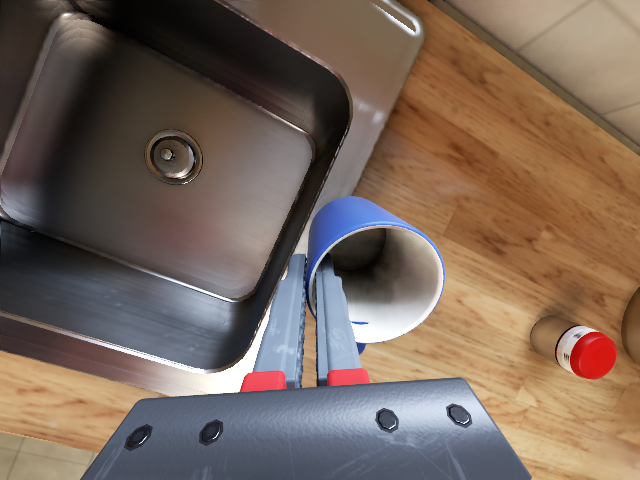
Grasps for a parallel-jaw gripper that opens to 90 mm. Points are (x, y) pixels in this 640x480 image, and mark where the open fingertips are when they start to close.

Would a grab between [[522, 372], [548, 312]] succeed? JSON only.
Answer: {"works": false, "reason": "misses"}

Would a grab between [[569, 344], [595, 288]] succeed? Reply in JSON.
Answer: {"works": false, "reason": "finger_hits_object"}

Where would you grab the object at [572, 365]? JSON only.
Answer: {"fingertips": [[554, 372], [583, 317]]}

